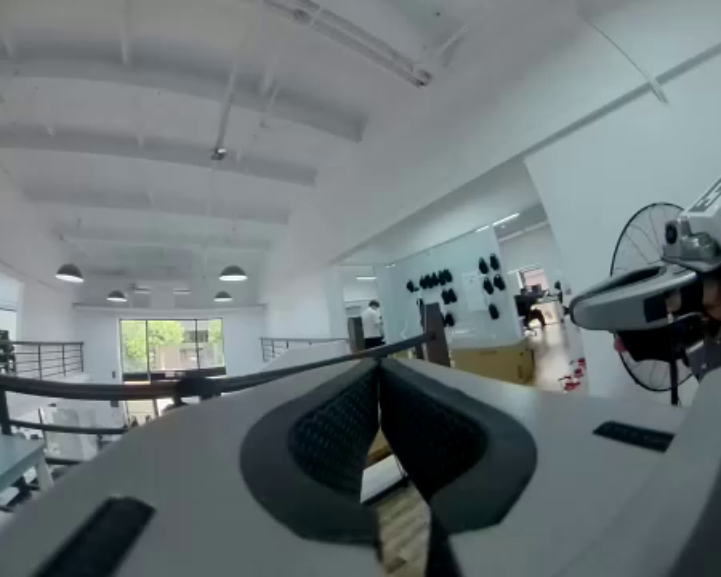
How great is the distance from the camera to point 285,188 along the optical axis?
4.09m

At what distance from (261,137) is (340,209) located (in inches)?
59.32

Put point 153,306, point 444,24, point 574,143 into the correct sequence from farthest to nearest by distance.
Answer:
point 153,306
point 444,24
point 574,143

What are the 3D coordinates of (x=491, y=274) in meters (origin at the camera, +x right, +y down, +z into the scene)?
(2.061, -0.164, 3.537)

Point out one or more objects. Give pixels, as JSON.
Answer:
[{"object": "bright window", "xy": [172, 347]}]

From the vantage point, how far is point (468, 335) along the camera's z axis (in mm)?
4013

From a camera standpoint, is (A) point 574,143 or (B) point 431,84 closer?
(A) point 574,143

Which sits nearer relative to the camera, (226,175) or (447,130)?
(447,130)

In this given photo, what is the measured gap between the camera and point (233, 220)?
453.8 centimetres

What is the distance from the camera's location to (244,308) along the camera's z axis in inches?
244.88

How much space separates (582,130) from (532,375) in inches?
113.99

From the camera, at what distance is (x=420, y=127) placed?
2.02 meters

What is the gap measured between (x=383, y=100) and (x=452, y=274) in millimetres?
3062

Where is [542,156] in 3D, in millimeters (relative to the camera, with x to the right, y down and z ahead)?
(1293, -888, 1275)

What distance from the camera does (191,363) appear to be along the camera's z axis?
537.8cm

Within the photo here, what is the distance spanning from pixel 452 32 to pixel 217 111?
2.71 metres

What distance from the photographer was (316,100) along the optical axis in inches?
88.90

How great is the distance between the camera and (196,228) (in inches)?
185.70
